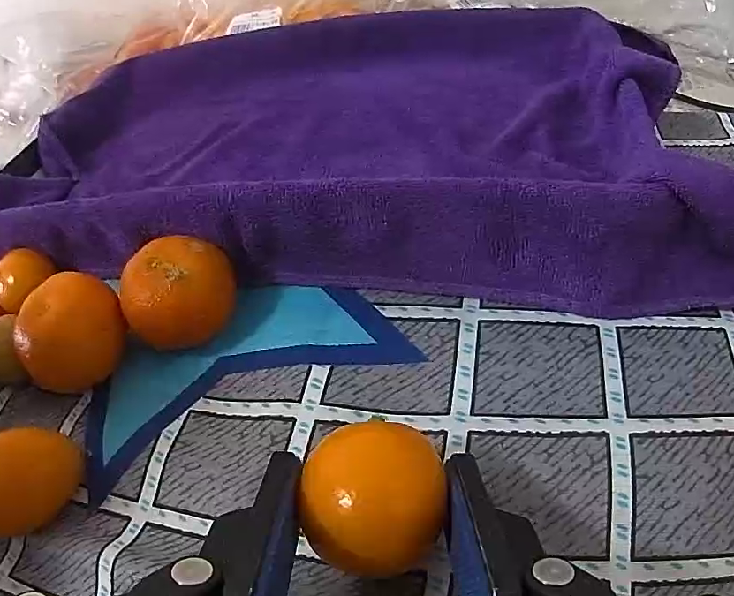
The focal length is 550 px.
[request] Say the depth of the spot at pixel x=184, y=0. In cm, please.
[reply] About 41 centimetres.
[request] In this picture, how far from the camera is the spot at pixel x=592, y=547 (cm)?
[reply] About 11 centimetres.
[request] Can you tell how far the spot at pixel x=687, y=480 is from the camera (cm)?
[reply] About 11 centimetres.
[request] Camera-to-spot at pixel x=472, y=471 range (cm)?
[reply] About 10 centimetres.
[request] Tell me the distance between the spot at pixel x=592, y=547 and the spot at pixel x=472, y=471. In cm, please.
[reply] About 4 centimetres.
[request] Depth of the spot at pixel x=548, y=62 from the viewer (cm)?
[reply] About 28 centimetres.
[request] How far into the scene is the spot at pixel x=563, y=586, counting from the camera (cm)?
[reply] About 7 centimetres.
[request] Checking: how far is the spot at pixel x=232, y=110 from my camera right now (cm)?
[reply] About 31 centimetres.
